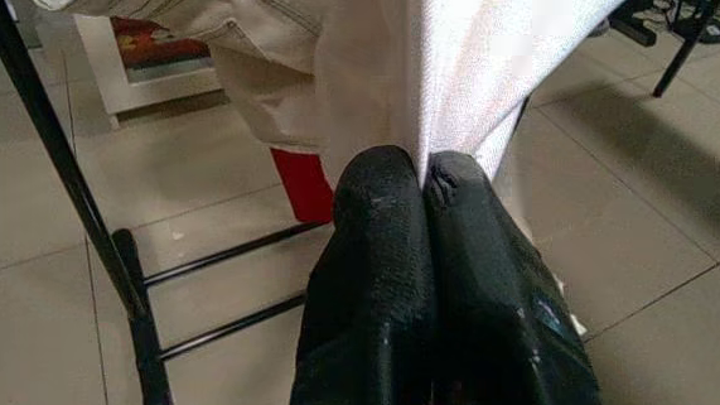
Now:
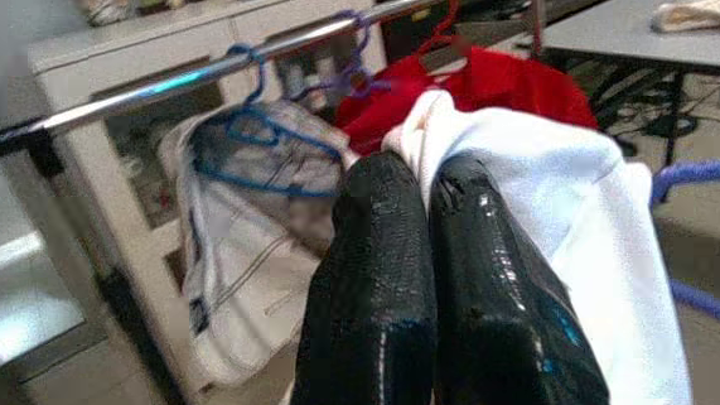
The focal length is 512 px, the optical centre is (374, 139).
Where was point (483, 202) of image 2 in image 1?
on the gripper
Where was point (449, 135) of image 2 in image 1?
moved
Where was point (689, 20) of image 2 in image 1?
out of view
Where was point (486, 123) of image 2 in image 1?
moved
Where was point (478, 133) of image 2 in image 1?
moved
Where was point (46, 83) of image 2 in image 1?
out of view
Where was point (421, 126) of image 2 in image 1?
moved
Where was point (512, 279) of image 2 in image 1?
on the gripper
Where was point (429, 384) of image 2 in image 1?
on the gripper
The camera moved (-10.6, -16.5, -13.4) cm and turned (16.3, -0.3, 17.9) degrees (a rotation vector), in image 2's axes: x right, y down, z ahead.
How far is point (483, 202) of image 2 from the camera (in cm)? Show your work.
Match in image 1: it moves with the camera, so can't triangulate
Estimated depth ~ 7.6 cm
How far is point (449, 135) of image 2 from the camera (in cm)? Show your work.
Match in image 1: it moved, so can't triangulate
Estimated depth ~ 9.2 cm
